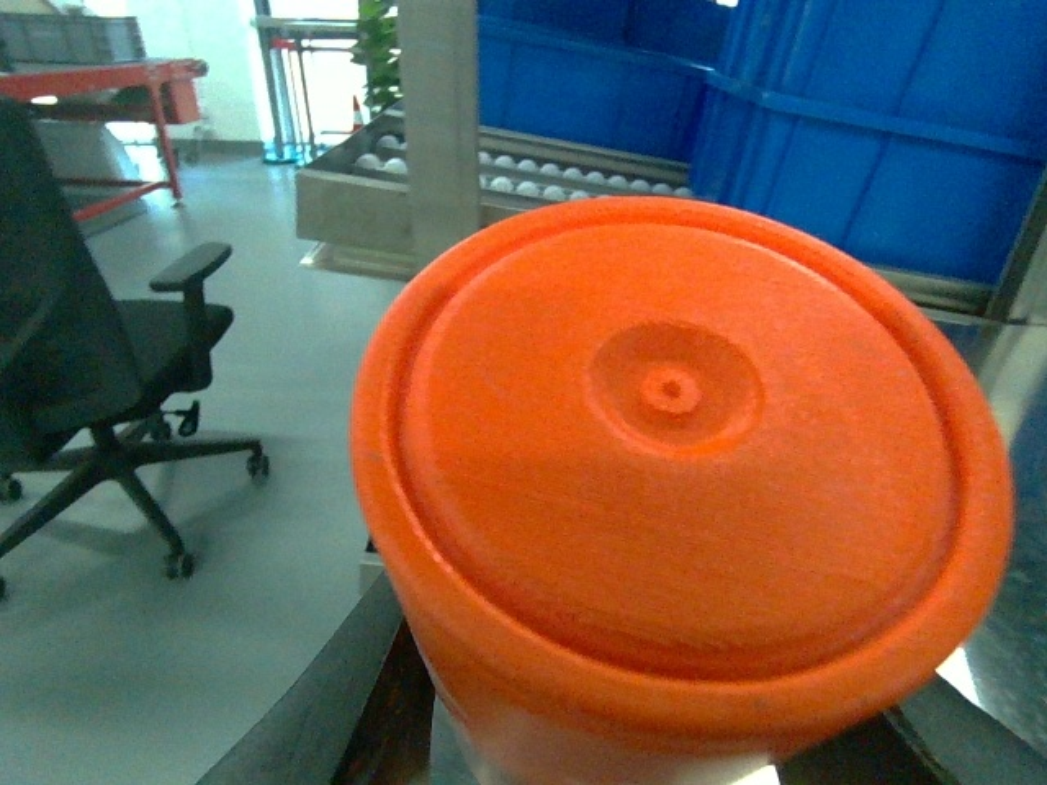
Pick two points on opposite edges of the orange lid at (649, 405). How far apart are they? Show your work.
Actual size ≈ 5.6 cm
Opposite edges: (561, 205), (802, 750)
Size in pixels = √((802 − 561)² + (750 − 205)²) = 596 px
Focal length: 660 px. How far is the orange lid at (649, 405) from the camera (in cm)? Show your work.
Depth = focal length × actual size ÷ size in pixels = 660 × 5.6 ÷ 596 = 6.2 cm
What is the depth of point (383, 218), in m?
0.68
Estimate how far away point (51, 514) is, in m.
1.42
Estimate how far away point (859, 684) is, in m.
0.06
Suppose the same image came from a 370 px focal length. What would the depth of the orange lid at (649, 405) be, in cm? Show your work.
Depth = focal length × actual size ÷ size in pixels = 370 × 5.6 ÷ 596 = 3.5 cm
